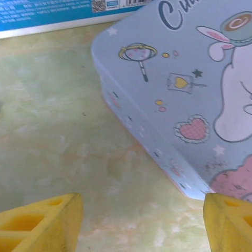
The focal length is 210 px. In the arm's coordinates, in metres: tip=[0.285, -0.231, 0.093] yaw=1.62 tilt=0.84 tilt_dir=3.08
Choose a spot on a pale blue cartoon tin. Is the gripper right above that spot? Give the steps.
Pale blue cartoon tin: pixel (208, 100)
Spot straight below the gripper: (131, 192)
Gap right in the picture ≈ 0.037 m
Gap up in the picture ≈ 0.049 m
Picture right, in the arm's axes = (cos(yaw), sin(yaw)) = (cos(1.62), sin(1.62)) = (-0.049, 0.999)
Picture up, in the arm's axes = (-sin(yaw), cos(yaw)) = (-0.999, -0.049)
Move = gap right × picture right + gap up × picture up = 0.037 × (-0.049, 0.999) + 0.049 × (-0.999, -0.049) = (-0.051, 0.035) m
Goal = tip + move = (0.285, -0.231) + (-0.051, 0.035) = (0.234, -0.196) m
Distance to move = √((-0.051)² + 0.035²) = 0.062 m
Lined up (within 0.02 m)? 0.062 ≥ 0.02, so no
